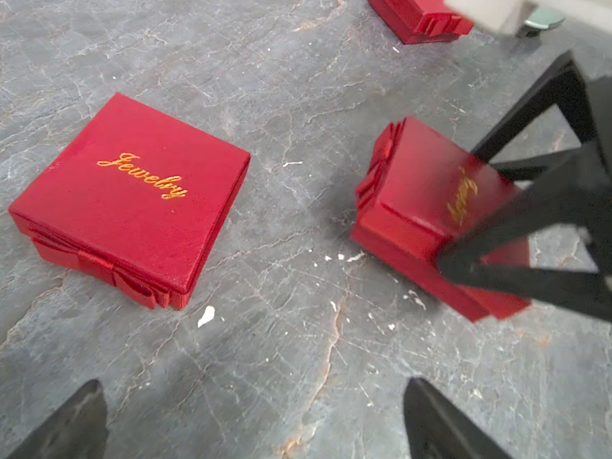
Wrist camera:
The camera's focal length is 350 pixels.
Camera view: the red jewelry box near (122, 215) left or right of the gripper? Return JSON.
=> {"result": "left"}
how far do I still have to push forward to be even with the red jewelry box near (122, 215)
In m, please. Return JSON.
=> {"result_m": 0.077}
